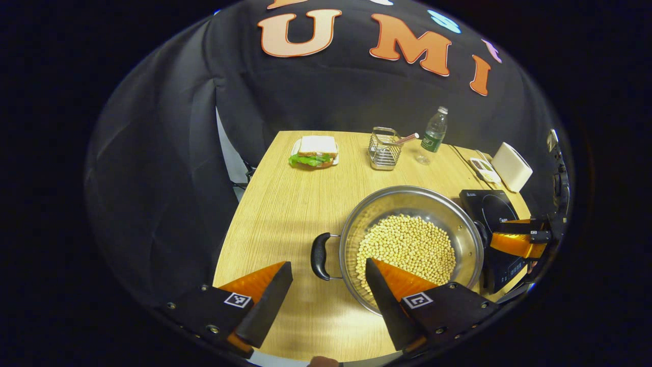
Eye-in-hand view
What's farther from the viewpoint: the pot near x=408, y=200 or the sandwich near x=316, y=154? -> the sandwich
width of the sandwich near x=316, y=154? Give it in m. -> It's about 0.105 metres across.
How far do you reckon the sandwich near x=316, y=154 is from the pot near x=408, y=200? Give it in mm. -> Estimated: 258 millimetres.
